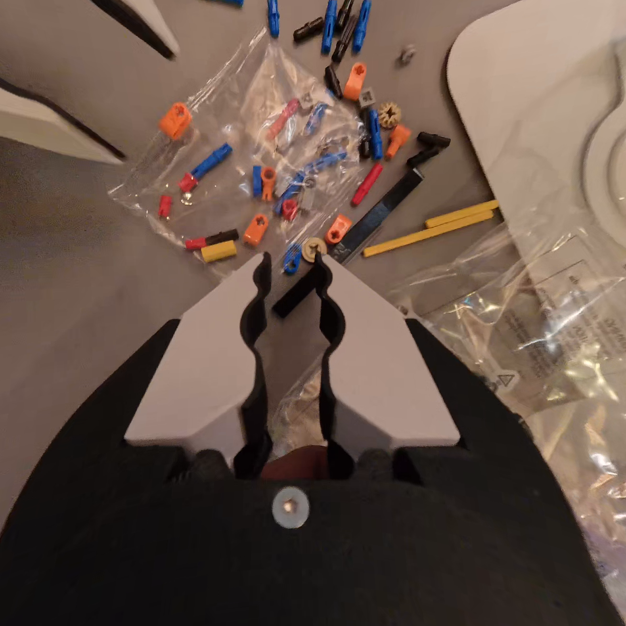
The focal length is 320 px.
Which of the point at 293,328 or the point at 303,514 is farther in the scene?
the point at 293,328

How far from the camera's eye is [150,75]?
0.475 ft

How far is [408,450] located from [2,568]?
0.067 m

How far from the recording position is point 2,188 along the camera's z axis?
0.466ft

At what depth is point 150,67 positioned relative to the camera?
144 mm

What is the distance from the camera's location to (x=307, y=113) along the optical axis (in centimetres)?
15.4

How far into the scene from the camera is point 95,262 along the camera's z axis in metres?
0.152

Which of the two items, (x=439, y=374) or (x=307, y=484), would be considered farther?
(x=439, y=374)

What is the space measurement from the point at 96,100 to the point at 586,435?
29.8 cm

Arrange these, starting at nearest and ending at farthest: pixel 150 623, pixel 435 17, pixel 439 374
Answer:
pixel 150 623 → pixel 439 374 → pixel 435 17

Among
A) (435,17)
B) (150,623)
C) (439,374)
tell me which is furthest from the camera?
(435,17)

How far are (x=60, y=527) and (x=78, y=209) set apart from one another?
0.150 meters

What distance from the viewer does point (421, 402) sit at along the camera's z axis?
0.074 metres

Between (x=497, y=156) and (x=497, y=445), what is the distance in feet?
0.527

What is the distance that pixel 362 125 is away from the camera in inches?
6.26

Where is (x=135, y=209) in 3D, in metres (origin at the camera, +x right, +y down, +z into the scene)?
(-0.089, -0.053, 0.151)

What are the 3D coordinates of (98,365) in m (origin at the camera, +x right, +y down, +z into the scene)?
(-0.108, 0.025, 0.157)

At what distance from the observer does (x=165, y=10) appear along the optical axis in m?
0.142

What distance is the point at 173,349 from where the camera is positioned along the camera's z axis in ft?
0.268

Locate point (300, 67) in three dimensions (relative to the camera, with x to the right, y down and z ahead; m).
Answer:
(-0.007, -0.125, 0.151)

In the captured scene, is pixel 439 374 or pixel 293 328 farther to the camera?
pixel 293 328

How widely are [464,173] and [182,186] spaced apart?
0.147 metres
